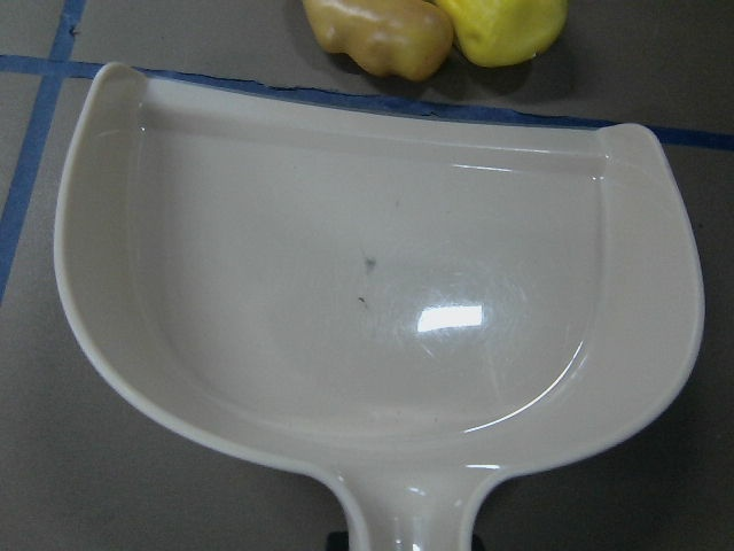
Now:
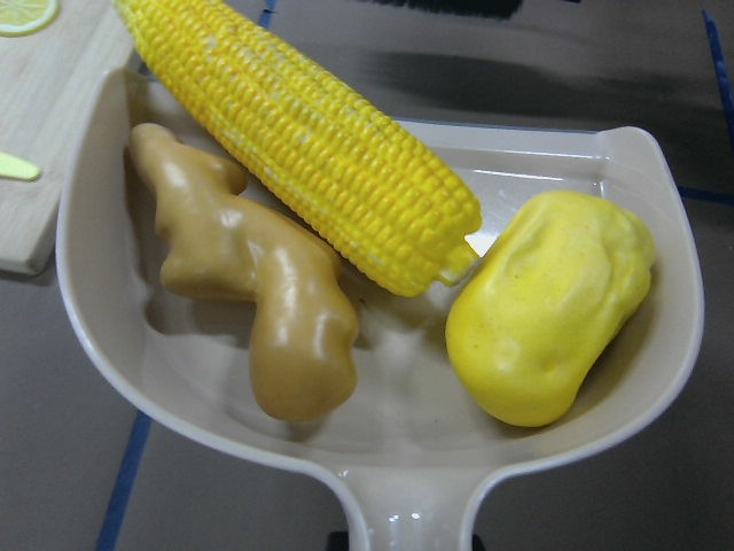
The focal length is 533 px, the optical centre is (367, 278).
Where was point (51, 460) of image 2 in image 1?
out of view
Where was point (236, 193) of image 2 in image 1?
out of view
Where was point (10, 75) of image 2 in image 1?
out of view
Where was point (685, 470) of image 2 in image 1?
out of view
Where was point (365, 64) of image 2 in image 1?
out of view
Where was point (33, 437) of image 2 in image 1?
out of view
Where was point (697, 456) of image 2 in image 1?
out of view
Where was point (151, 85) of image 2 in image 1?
out of view
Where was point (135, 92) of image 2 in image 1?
out of view
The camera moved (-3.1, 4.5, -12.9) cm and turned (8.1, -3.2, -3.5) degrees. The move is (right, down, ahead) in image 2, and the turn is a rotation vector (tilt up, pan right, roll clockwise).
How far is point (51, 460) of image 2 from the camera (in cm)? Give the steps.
Match in image 1: out of view, so can't triangulate
Estimated depth ~ 29.9 cm
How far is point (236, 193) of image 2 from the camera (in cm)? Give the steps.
Match in image 1: out of view, so can't triangulate
Estimated depth ~ 21.0 cm
